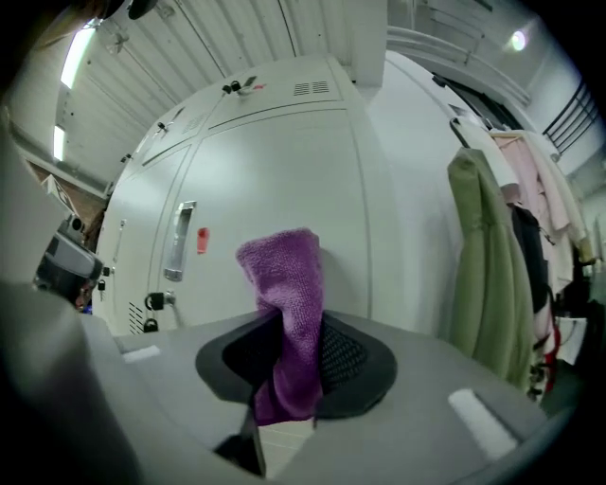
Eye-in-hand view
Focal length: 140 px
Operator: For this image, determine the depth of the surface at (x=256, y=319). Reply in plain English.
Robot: Somewhere near 8.1 cm.
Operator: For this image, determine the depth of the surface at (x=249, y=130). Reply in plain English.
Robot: Somewhere near 19.2 cm.
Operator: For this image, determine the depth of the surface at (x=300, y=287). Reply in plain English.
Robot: Somewhere near 8.6 cm.
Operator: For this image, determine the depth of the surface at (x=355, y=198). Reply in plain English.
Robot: Somewhere near 13.5 cm.
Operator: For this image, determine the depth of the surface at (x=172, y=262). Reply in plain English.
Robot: Somewhere near 15.4 cm.
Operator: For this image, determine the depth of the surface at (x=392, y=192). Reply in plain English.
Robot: Somewhere near 13.1 cm.
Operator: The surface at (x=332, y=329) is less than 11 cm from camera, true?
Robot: Yes
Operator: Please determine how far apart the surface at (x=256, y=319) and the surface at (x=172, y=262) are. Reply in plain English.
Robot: Looks like 16.3 cm.
